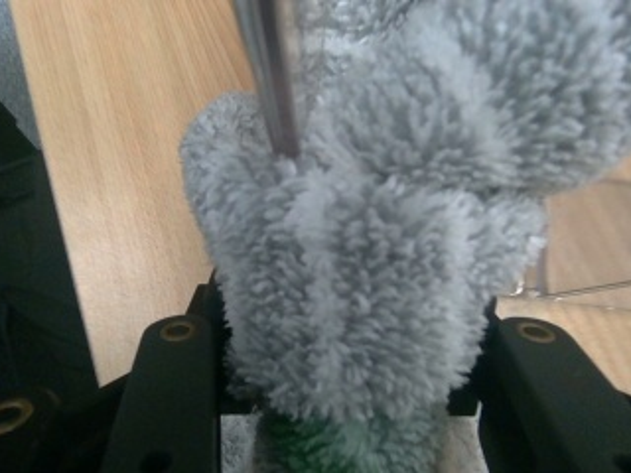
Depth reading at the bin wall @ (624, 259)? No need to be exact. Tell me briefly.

About 6 inches from the camera.

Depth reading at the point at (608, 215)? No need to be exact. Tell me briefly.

About 6 inches from the camera.

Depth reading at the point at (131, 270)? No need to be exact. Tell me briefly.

About 6 inches from the camera.

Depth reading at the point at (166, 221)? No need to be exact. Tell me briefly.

About 6 inches from the camera.

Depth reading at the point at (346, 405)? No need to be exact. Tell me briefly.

About 3 inches from the camera.

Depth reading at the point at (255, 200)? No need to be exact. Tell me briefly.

About 3 inches from the camera.

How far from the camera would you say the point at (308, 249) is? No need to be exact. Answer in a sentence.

It's 3 inches away.

